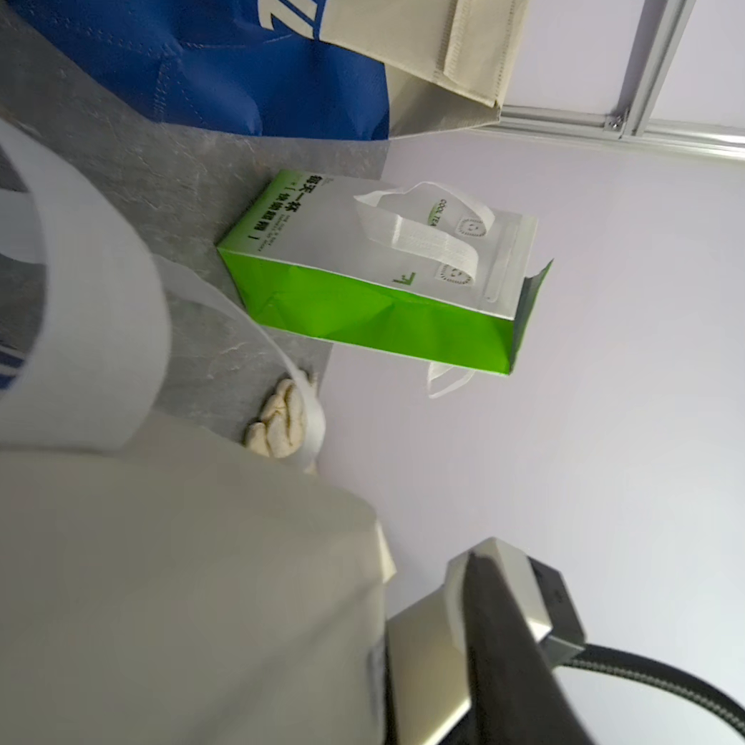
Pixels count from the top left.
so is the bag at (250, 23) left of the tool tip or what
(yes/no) yes
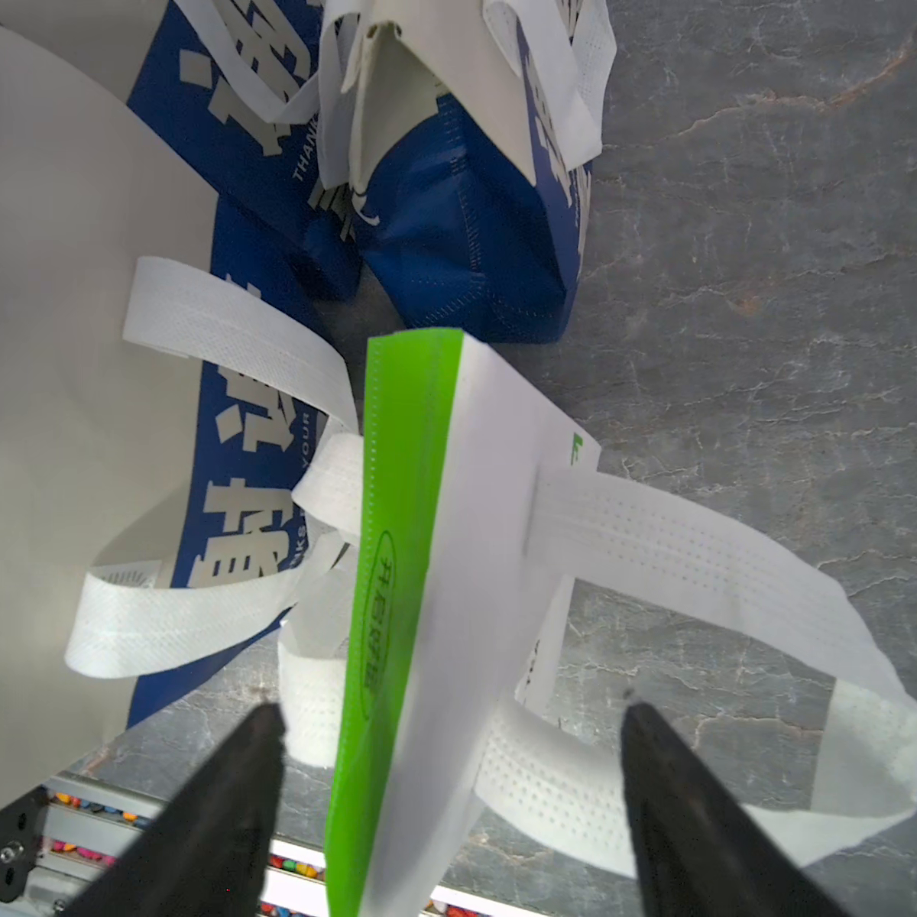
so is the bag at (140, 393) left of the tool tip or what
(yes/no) yes
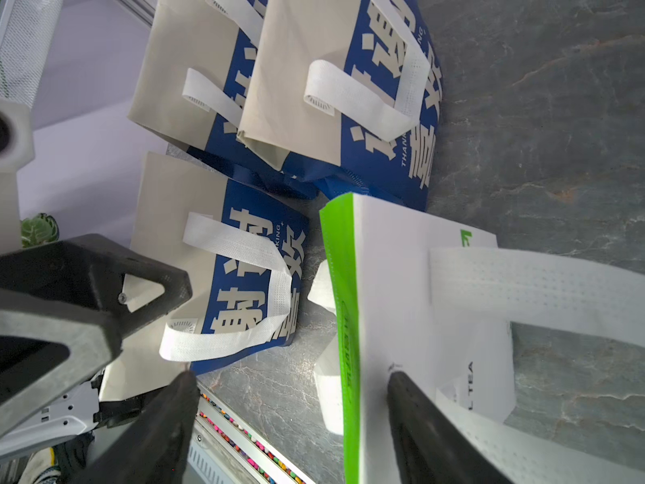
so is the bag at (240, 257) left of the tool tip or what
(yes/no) yes
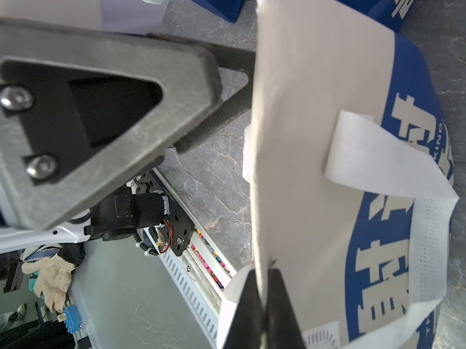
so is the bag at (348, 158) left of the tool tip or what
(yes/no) no
